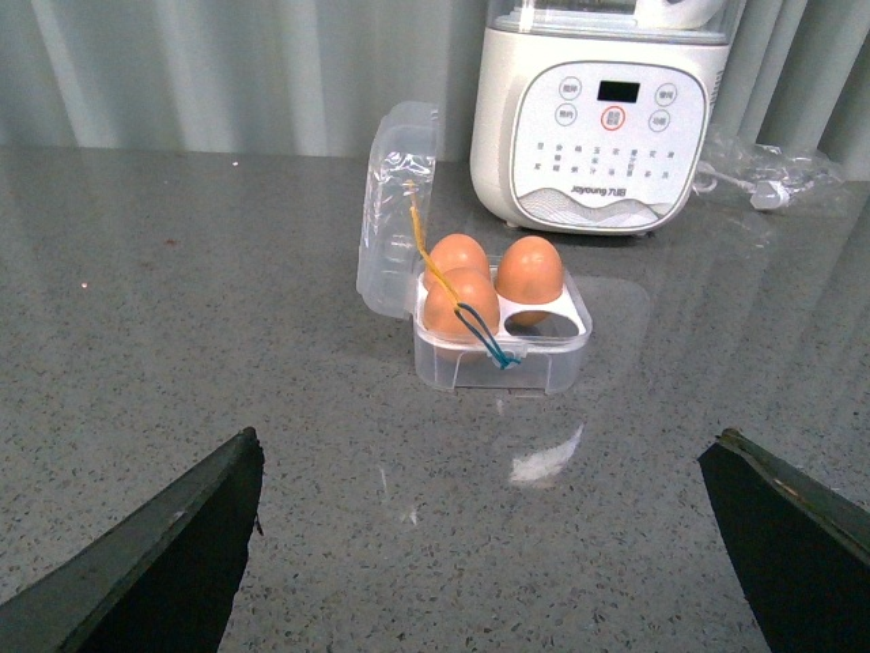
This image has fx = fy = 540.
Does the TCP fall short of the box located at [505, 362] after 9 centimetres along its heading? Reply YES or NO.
YES
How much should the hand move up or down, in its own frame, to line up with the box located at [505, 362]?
You'd move 90 millimetres down.
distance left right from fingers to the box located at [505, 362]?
29 millimetres right, more or less.
